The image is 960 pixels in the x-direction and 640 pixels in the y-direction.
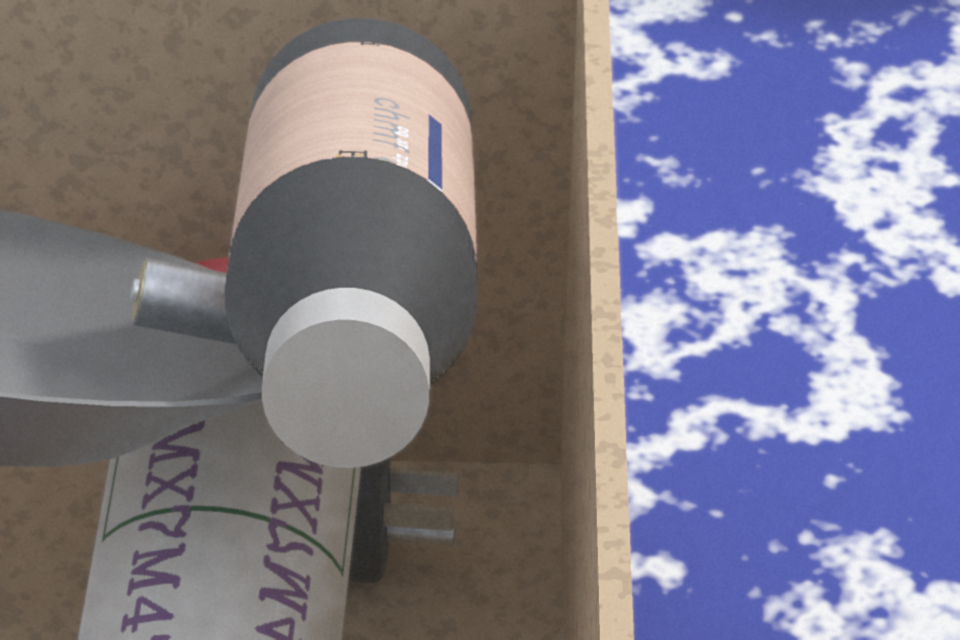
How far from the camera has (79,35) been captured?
0.67m

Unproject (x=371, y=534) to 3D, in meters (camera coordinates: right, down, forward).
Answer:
(-0.026, 0.052, 0.693)

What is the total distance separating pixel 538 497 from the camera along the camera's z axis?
73.7cm

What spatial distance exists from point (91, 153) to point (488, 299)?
104 millimetres

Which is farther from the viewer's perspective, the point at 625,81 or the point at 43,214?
the point at 625,81

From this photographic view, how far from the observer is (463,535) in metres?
0.72

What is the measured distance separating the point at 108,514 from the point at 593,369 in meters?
0.16

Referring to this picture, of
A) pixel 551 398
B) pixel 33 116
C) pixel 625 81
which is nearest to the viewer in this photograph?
pixel 33 116

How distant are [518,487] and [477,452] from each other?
1.5 centimetres

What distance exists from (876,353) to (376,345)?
1.005ft

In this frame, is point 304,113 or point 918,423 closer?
point 304,113

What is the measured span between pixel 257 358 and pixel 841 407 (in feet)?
0.88

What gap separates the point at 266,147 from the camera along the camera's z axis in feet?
1.89

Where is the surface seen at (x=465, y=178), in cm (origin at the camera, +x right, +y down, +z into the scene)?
(-0.3, -2.8, 57.9)

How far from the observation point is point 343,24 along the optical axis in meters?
0.62

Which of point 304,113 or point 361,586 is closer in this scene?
point 304,113

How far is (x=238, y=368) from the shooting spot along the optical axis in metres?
0.61

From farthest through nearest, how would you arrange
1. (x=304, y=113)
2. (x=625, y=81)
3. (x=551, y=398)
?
(x=625, y=81), (x=551, y=398), (x=304, y=113)

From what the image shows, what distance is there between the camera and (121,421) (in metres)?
0.54

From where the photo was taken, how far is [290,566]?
613 millimetres

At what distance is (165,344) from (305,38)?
75mm

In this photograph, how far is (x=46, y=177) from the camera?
694mm

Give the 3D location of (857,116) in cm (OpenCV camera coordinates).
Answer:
(11.6, -6.2, 88.2)
